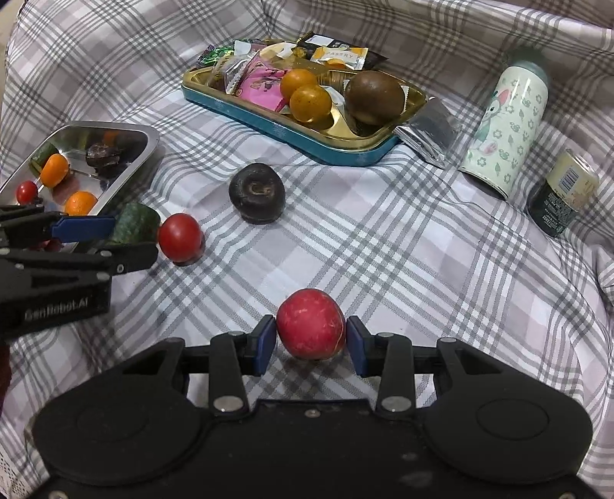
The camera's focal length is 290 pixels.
Q1. Not the pixel distance, the real one: how far is the dark round fruit near (257,192) from the red plum near (310,329)?
A1. 0.121 m

Q2. Out of the red plum near (310,329) and the surface at (263,116), which one is the farther away?
A2. The surface at (263,116)

Q3. Distance of the plaid cloth near (403,250) from the lens?
A3. 0.216 m

Q4. The surface at (505,445) or the dark round fruit near (257,192): which one is farther away from the camera?
A4. The dark round fruit near (257,192)

Q5. Which of these is closer to the viewer: the surface at (156,78) or the teal tin near (306,131)?
A5. The teal tin near (306,131)

Q6. what is distance of the surface at (490,198) to the camera
A6. 0.250 m

Q7. What's the distance from my viewpoint to the surface at (228,192)?
A7. 0.210 m

Q8. Order the surface at (155,74) and the surface at (515,118) by distance to the camera: which is closest?
A8. The surface at (515,118)

